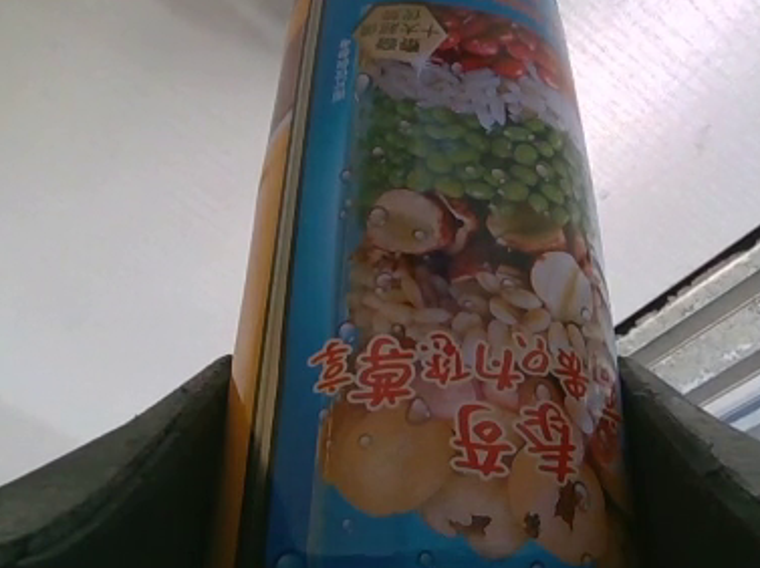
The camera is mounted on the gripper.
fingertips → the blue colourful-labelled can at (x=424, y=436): 2 inches
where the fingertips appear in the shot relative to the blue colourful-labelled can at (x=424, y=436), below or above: above
